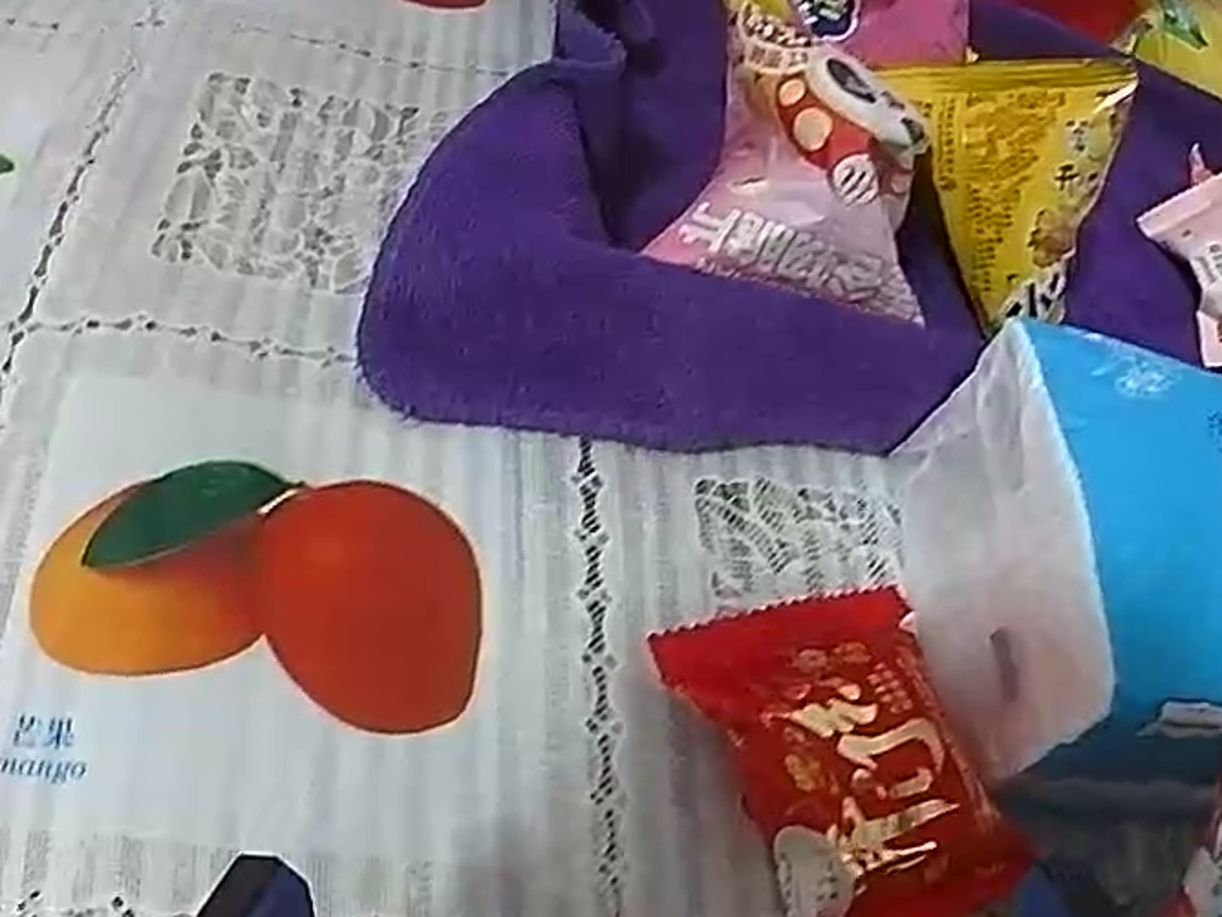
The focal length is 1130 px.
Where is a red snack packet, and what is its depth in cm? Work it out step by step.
Location: (889, 841)
Edges: (746, 811), (948, 725)
Size in pixels = √((948 − 746)² + (811 − 725)²) = 220 px
Actual size ≈ 3.8 cm
Distance from the camera = focal length × actual size ÷ size in pixels = 1130 × 3.8 ÷ 220 = 19.5 cm
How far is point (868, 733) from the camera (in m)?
0.19
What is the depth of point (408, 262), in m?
0.21
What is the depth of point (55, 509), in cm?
18.7
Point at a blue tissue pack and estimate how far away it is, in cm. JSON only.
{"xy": [1144, 551], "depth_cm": 18.1}
